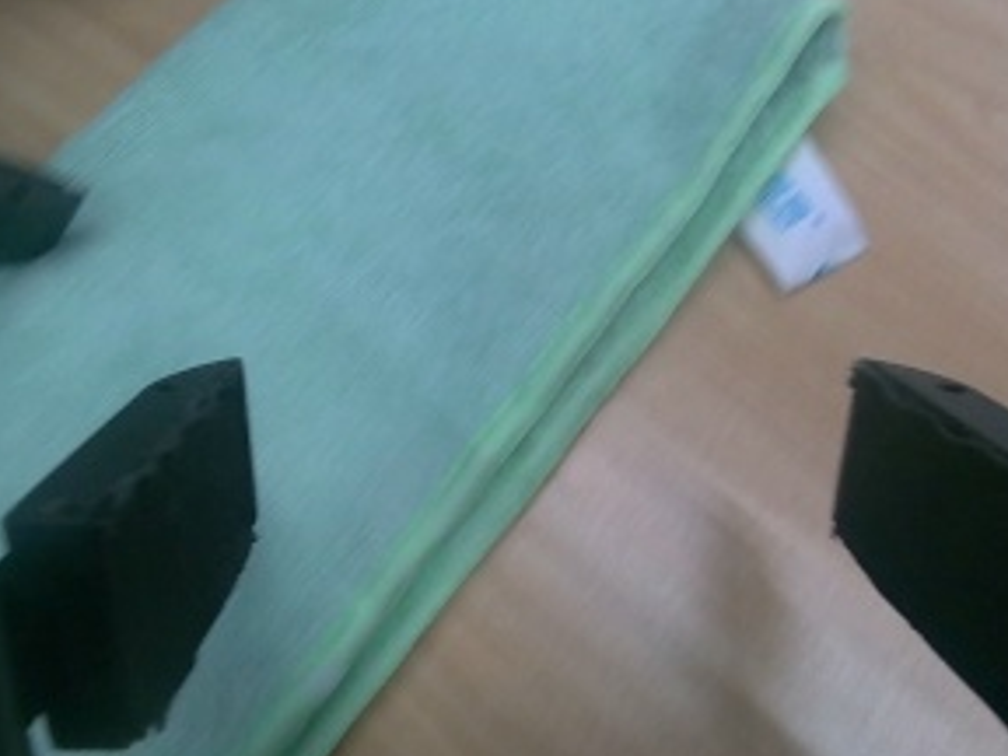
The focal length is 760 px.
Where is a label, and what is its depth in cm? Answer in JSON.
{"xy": [803, 215], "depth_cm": 15.0}
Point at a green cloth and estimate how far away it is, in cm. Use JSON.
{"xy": [369, 236], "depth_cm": 14.6}
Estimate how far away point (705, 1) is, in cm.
16.1
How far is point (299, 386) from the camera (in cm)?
13.5
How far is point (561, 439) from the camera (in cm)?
13.4
